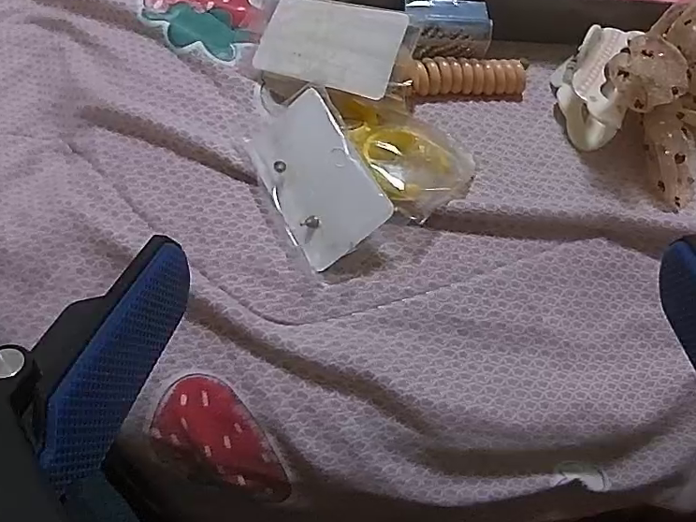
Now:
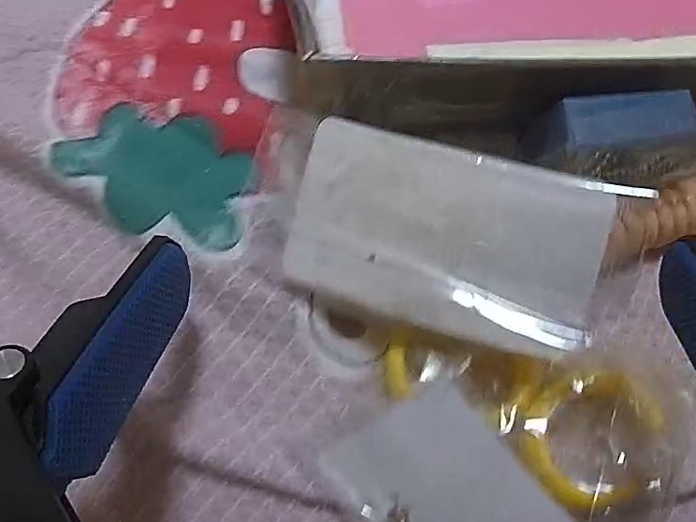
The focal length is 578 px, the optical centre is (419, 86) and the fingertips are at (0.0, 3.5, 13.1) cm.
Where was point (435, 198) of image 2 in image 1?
[330, 25]
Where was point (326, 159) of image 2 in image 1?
[283, 12]
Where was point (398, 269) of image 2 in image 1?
[308, 58]
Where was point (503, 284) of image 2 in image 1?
[355, 60]
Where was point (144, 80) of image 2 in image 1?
out of view
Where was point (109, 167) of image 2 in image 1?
[172, 21]
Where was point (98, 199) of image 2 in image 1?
[164, 31]
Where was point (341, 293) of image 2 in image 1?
[278, 72]
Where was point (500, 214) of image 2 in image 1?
[358, 29]
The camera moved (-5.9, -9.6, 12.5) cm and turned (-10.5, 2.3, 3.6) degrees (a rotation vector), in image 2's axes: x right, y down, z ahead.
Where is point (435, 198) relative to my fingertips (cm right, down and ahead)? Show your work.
In image 1: (330, 25)
Lens distortion: small
Corrected for the turn = (330, 25) rotated by (10.5, -2.3, -3.6) degrees = (295, -79)
Shift in y = -79 − 198 = -277 px
Pixels from centre = -79 − 86 = -165 px
Depth = (focal length × move down − pixels from centre × move ahead) ÷ shift = (578 × (-9.6) − (-165) × 12.5) ÷ (-277) = (-5548.8 − (-2062.5)) ÷ (-277) = -3486.3 ÷ (-277) = 12.6 cm
Right of the camera = (x − centre x) × depth ÷ focal length = (435 − 419) × 12.6 ÷ 578 = 0.3 cm
Down from the camera = (y − centre y) × depth ÷ focal length = (198 − 86) × 12.6 ÷ 578 = 2.4 cm
Offset = (right, down, depth) − fingertips = (0.3, 2.4, 12.6) − (0.0, 3.5, 13.1) = (0.3, -1.1, -0.5) cm
Is that point where the fingertips would close? maybe
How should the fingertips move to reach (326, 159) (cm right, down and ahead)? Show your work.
In image 1: (283, 12)
Lens distortion: small
Corrected for the turn = (283, 12) rotated by (10.5, -2.3, -3.6) degrees = (244, -91)
Shift in y = -91 − 159 = -250 px
Pixels from centre = -91 − 86 = -177 px
Depth = (focal length × move down − pixels from centre × move ahead) ÷ shift = (578 × (-9.6) − (-177) × 12.5) ÷ (-250) = (-5548.8 − (-2212.5)) ÷ (-250) = -3336.3 ÷ (-250) = 13.3 cm
Right of the camera = (x − centre x) × depth ÷ focal length = (326 − 419) × 13.3 ÷ 578 = -2.1 cm
Down from the camera = (y − centre y) × depth ÷ focal length = (159 − 86) × 13.3 ÷ 578 = 1.7 cm
Offset = (right, down, depth) − fingertips = (-2.1, 1.7, 13.3) − (0.0, 3.5, 13.1) = (-2.1, -1.8, 0.2) cm
Is that point where the fingertips would close? maybe
